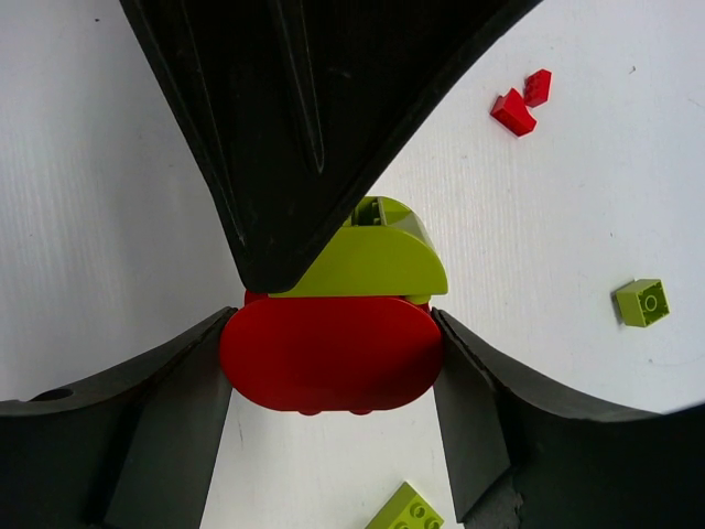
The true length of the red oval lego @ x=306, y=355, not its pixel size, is 63mm.
